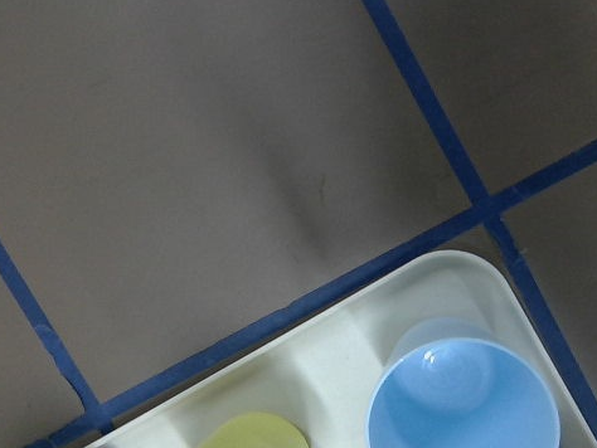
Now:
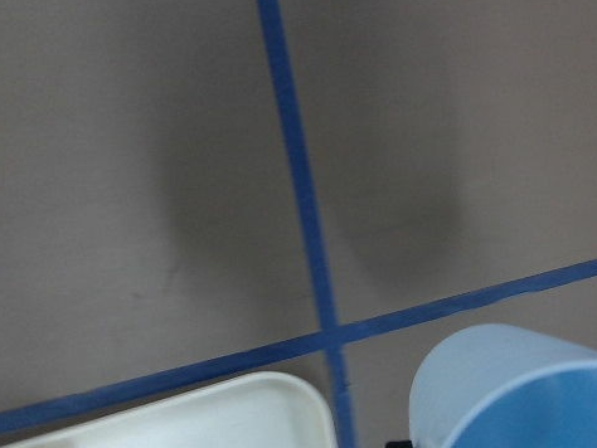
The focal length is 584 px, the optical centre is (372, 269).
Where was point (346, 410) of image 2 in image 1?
[523, 277]
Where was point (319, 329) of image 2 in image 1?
[471, 203]
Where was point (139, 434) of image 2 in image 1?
[338, 335]
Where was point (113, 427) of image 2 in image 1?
[316, 332]
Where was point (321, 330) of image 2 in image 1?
[474, 204]
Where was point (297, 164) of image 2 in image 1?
[405, 51]
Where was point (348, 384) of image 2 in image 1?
[516, 250]
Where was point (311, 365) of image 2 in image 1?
[475, 240]
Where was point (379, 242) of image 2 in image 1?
[507, 100]
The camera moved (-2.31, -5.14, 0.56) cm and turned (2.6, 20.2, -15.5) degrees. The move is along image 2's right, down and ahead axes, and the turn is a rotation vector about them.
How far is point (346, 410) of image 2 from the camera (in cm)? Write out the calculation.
Same point in image 1: (523, 277)
Lens distortion: small
Corrected for the turn = (523, 277) rotated by (-2.6, -20.2, 15.5) degrees = (305, 315)
Disparity in y = 315 − 410 = -95 px
Pixels from centre = 315 − 269 = 46 px
Depth = (focal length × move down − pixels from centre × move ahead) / disparity = (584 × (-5.14) − 46 × 0.56) / (-95) = (-3001.76 − 25.76) / (-95) = -3027.52 / (-95) = 31.9 cm
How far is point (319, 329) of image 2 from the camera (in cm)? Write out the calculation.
Same point in image 1: (471, 203)
Lens distortion: small
Corrected for the turn = (471, 203) rotated by (-2.6, -20.2, 15.5) degrees = (276, 231)
Disparity in y = 231 − 329 = -98 px
Pixels from centre = 231 − 269 = -38 px
Depth = (focal length × move down − pixels from centre × move ahead) / disparity = (584 × (-5.14) − (-38) × 0.56) / (-98) = (-3001.76 − (-21.28)) / (-98) = -2980.48 / (-98) = 30.4 cm
